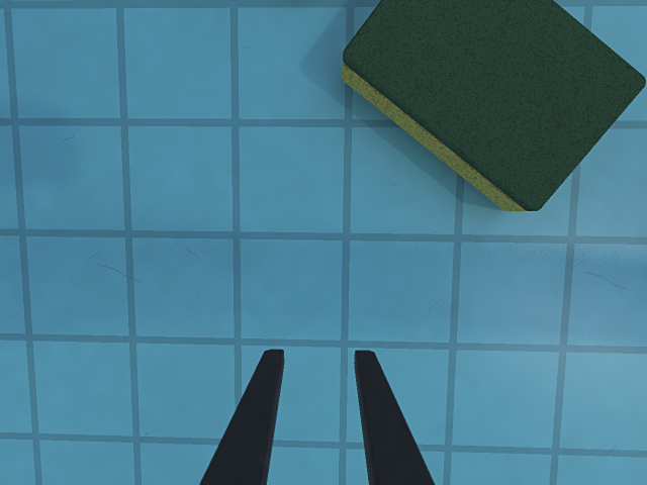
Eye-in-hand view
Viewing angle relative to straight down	5°
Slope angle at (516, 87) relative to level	0°
